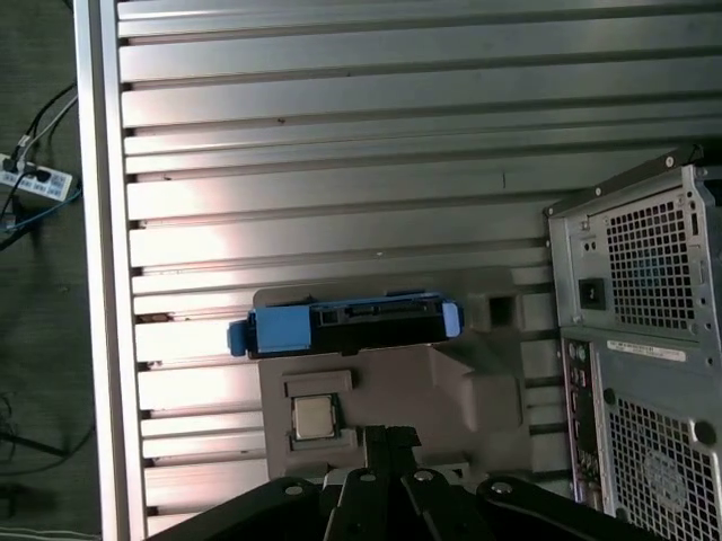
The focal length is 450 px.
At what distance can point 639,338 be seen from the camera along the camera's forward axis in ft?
0.892

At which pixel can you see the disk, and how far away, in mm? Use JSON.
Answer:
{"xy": [339, 325], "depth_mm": 223}

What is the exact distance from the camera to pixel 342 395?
1.202 feet

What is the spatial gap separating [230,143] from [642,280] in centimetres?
32.9

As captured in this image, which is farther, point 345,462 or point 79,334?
point 79,334

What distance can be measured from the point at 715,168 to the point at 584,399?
0.631 feet

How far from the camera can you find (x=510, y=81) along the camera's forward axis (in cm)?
38.9

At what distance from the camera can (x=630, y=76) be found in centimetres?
39.2

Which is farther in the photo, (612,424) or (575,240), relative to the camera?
(575,240)

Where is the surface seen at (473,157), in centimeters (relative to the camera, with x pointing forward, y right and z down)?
(38.6, 9.9, -10.2)

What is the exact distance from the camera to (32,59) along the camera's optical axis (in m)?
1.224

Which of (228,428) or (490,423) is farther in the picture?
(228,428)

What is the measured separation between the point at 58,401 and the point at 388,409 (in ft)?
3.866

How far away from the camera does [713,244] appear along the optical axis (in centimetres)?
21.1

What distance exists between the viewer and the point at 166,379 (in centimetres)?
37.2

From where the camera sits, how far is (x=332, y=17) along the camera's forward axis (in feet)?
1.274

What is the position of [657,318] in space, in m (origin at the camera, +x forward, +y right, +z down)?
(0.271, 0.182, 0.026)

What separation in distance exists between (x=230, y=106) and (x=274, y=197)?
8.9 centimetres
